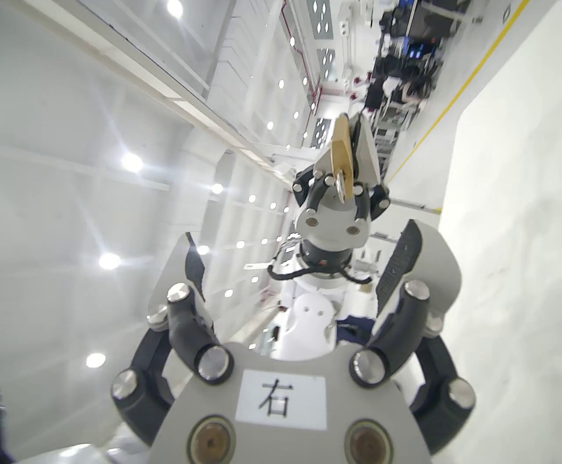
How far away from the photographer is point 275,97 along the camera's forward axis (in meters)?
5.010

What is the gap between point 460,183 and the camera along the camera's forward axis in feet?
1.315

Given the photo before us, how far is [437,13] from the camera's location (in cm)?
240.1

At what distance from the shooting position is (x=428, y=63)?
10.917 ft

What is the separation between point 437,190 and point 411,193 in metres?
1.010

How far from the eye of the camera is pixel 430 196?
8.125 ft

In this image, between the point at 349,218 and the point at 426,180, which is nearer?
the point at 349,218

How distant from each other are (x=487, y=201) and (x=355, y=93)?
241.04 inches

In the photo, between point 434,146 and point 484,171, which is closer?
point 484,171

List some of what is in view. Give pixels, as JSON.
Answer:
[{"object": "small silver key", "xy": [340, 186]}]

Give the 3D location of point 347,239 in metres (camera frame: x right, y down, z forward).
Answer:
(0.067, 0.019, 0.205)

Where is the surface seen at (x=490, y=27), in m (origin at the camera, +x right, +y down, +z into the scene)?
(1.904, -1.727, 1.621)

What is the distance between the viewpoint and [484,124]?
351 mm

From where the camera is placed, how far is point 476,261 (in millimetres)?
302

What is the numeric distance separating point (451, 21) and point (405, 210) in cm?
272.1

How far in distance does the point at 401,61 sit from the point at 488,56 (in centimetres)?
221.5

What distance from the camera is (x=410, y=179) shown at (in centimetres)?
351.2

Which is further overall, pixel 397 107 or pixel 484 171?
pixel 397 107
